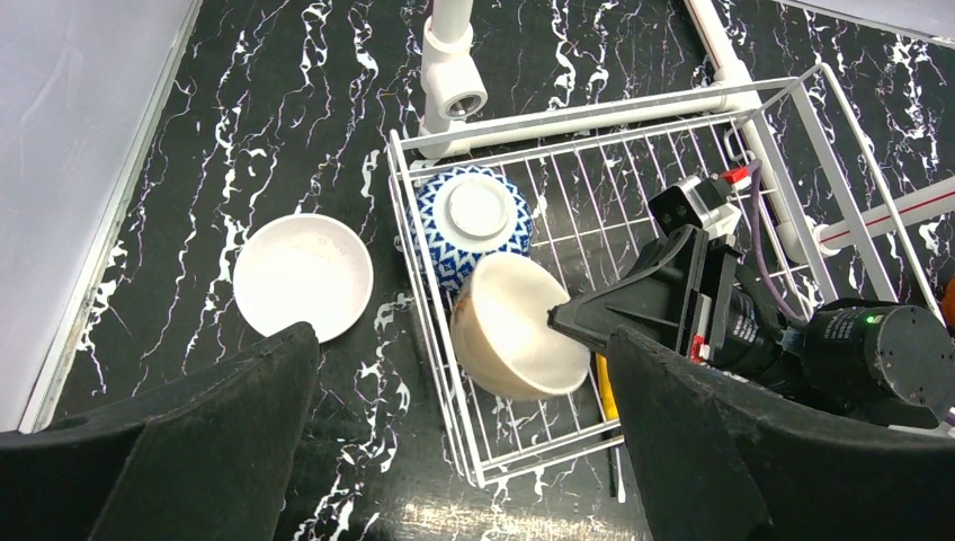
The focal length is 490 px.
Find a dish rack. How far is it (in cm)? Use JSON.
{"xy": [588, 175], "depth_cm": 52.1}
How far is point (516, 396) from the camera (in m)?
0.340
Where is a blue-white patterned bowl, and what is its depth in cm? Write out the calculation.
Location: (472, 203)
Edges: (425, 244), (521, 196)
Size in pixels = sqrt((521 - 425)^2 + (244 - 196)^2) = 107 px
True size: about 9.0 cm
Depth = focal length * true size / size in pixels = 490 * 9.0 / 107 = 41.2 cm
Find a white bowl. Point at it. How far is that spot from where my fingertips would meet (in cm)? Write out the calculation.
Where the fingertips would meet: at (460, 333), depth: about 14.9 cm
White bowl: at (303, 276), depth: about 43.4 cm
Ahead = object depth - fingertip depth = 43.4 - 14.9 = 28.5 cm
Right of the fingertips: about -14.5 cm
Down from the fingertips: about -1.6 cm
Straight-line distance = sqrt(ahead^2 + right^2 + down^2) = sqrt(28.5^2 + (-14.5)^2 + (-1.6)^2) = 32.0 cm
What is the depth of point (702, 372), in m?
0.102
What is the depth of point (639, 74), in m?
0.564
